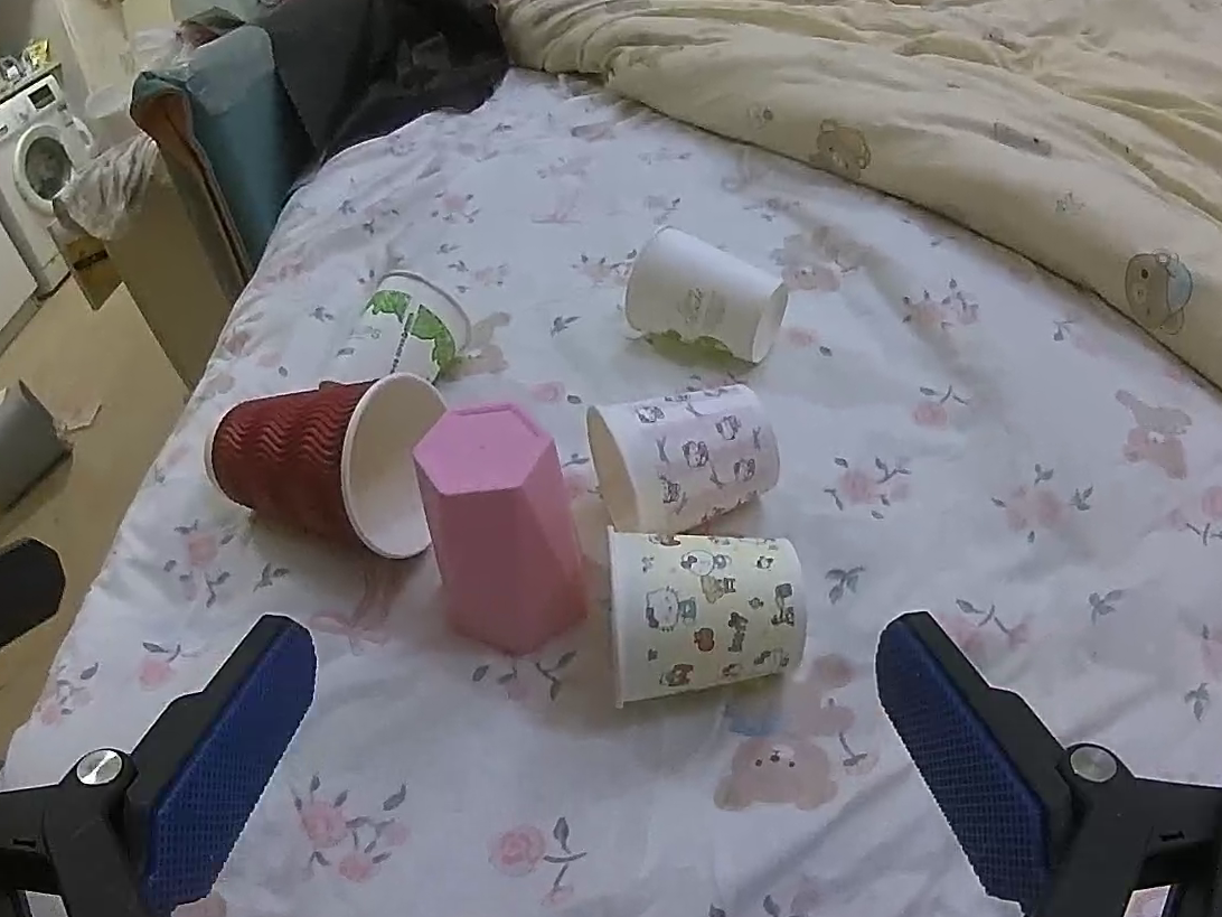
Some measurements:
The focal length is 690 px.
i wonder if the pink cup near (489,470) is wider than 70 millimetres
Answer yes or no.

no

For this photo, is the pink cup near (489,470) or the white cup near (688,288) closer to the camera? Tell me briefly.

The pink cup.

